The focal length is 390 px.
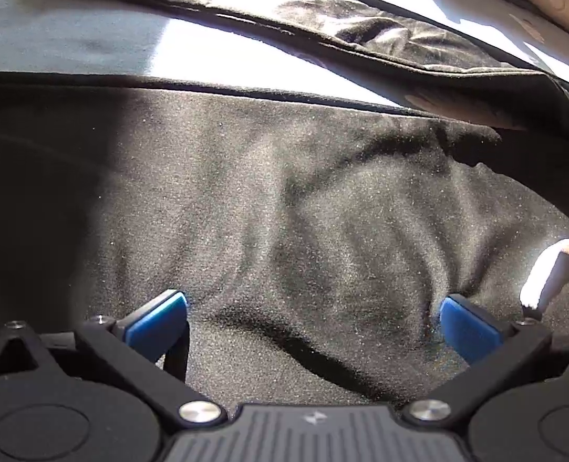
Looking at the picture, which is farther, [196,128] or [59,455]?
[196,128]

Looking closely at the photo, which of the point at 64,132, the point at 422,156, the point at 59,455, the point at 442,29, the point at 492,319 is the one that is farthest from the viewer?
the point at 442,29

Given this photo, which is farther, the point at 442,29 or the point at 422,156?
the point at 442,29

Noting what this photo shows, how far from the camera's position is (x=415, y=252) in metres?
0.186

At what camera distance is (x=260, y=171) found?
0.198 meters

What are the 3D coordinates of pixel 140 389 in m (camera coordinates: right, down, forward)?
(-0.029, 0.031, 0.069)

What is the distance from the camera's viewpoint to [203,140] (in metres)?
0.199

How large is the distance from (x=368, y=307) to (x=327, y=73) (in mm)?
181

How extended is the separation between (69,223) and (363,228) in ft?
0.457

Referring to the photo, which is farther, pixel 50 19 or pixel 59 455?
pixel 50 19

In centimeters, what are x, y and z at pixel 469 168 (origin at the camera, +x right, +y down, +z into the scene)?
(12.5, -4.1, 24.2)

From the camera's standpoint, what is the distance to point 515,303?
179 mm

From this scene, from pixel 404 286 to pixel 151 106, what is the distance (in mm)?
164

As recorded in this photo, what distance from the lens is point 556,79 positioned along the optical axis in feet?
1.344

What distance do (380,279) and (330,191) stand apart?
5.4cm

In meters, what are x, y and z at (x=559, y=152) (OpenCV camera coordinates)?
(0.236, -0.065, 0.273)

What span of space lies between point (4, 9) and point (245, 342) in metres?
0.380

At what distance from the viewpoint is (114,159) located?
18.1 centimetres

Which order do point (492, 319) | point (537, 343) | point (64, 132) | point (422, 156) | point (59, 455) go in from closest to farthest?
1. point (59, 455)
2. point (537, 343)
3. point (492, 319)
4. point (64, 132)
5. point (422, 156)

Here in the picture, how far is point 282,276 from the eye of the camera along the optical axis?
0.165 m

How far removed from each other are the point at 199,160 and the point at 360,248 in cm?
9.0

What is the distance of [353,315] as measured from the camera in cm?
16.3

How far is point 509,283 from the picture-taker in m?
0.187
